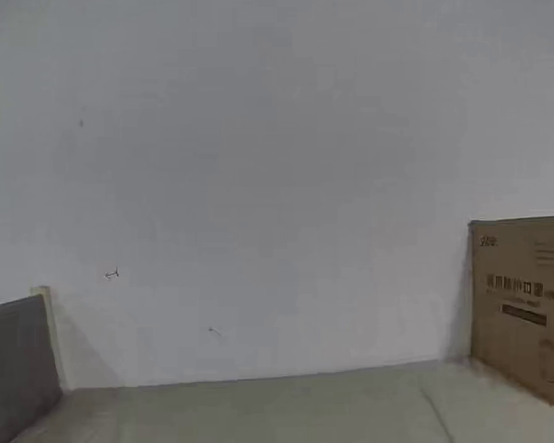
The image puts the surface at (45, 273) at a depth of 107.4 centimetres.
From where the picture was taken, the surface at (282, 238) is about 113.0 centimetres away.
Seen from the camera, the surface at (97, 368) lies at a depth of 105.7 centimetres.
The surface at (179, 118) lies at roughly 114.1 centimetres from the camera.
